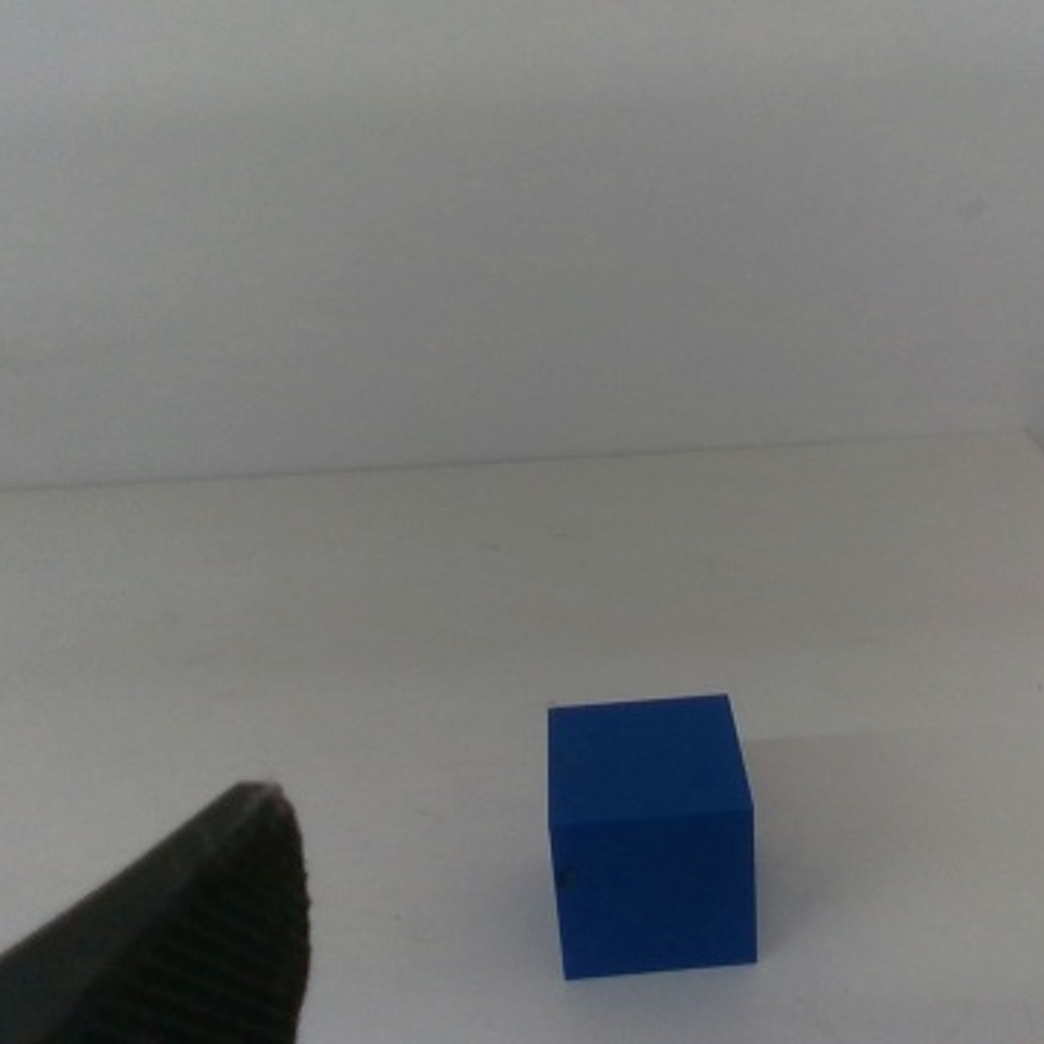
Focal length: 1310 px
Q: What width must the gripper clear to close on the blue cube located at (x=651, y=830)?
A. 4.8 cm
B. 20.4 cm
C. 42.0 cm
D. 9.9 cm
A: A
Q: Need the blue cube located at (x=651, y=830)'s length.
A. 72.4 cm
B. 15.1 cm
C. 33.0 cm
D. 6.9 cm
A: D
Q: Estimate how far from the lens the blue cube located at (x=651, y=830) is.
A. 20.3 cm
B. 31.3 cm
C. 48.3 cm
D. 13.2 cm
A: B
